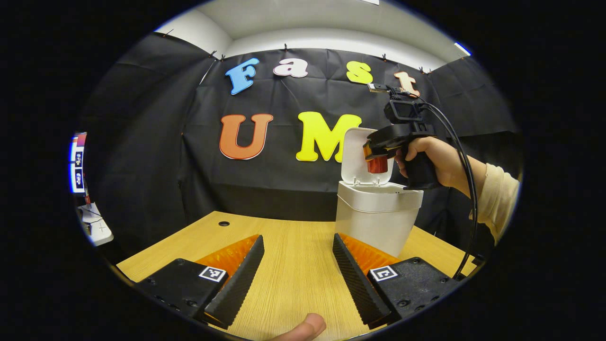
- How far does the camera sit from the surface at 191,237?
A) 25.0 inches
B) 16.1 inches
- B
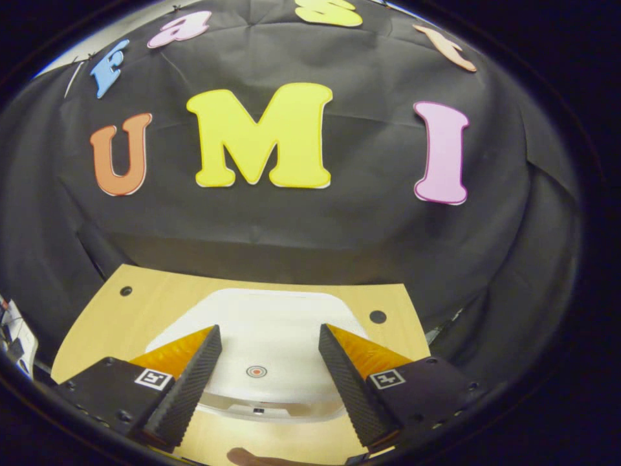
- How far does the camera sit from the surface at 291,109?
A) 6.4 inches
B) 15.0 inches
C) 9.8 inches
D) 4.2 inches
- B
